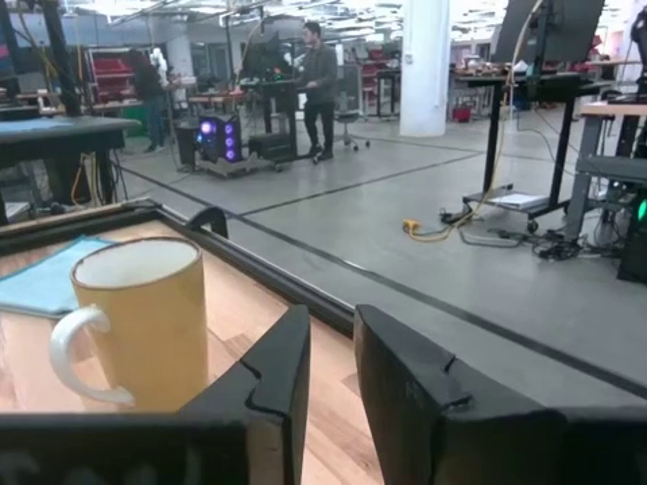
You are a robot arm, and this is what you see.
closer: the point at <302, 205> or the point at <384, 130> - The point at <302, 205>.
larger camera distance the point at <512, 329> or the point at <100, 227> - The point at <512, 329>.
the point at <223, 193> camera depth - 3.98 m.
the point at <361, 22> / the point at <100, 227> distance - 5.47 m.
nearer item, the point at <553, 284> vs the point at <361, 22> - The point at <553, 284>.
